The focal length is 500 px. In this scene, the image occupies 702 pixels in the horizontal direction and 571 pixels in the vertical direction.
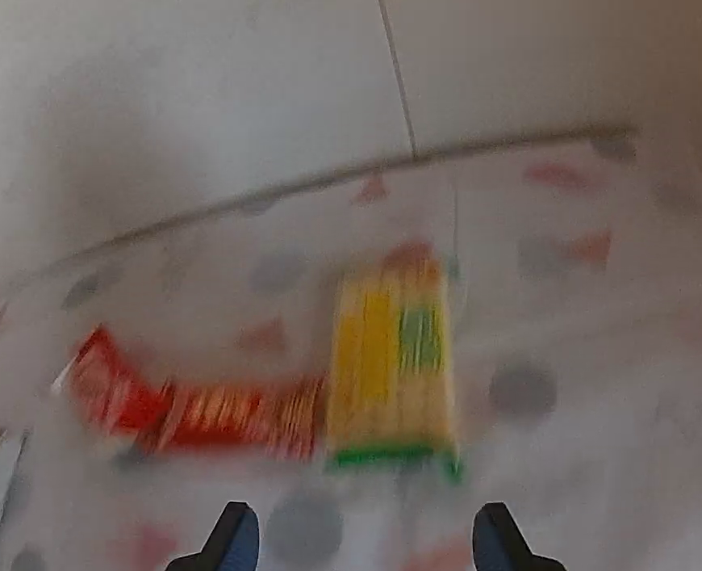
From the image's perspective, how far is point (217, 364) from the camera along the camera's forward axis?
8.83 inches

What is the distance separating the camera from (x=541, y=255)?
0.219 metres

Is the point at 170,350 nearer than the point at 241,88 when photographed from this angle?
Yes

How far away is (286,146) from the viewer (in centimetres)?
30.7

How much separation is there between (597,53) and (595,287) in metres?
0.169

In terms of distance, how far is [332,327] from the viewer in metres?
0.222

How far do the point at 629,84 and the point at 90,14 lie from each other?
32.9 centimetres

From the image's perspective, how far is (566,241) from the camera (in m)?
0.222

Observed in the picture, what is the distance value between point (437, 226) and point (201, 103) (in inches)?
6.28

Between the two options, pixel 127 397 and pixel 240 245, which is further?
pixel 240 245

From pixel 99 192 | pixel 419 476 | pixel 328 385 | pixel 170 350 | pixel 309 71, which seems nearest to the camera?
pixel 419 476

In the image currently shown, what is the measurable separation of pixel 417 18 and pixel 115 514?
294 mm

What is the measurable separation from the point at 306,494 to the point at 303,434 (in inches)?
0.91

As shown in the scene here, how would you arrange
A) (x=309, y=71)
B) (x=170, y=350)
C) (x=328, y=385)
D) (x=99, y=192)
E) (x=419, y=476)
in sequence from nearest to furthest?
(x=419, y=476) < (x=328, y=385) < (x=170, y=350) < (x=309, y=71) < (x=99, y=192)

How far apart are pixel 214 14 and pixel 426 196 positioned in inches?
6.22

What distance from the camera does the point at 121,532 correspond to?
17.6cm

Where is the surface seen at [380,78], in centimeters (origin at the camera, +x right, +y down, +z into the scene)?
(1.6, -12.4, 27.8)

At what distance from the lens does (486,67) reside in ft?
0.894

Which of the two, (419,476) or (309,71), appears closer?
(419,476)

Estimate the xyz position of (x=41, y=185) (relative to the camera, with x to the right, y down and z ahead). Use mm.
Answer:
(-216, -81, 297)

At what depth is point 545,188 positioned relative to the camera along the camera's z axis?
0.252 metres

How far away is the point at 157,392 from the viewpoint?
208 millimetres

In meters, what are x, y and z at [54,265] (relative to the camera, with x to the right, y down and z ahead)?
(-0.229, -0.025, 0.337)
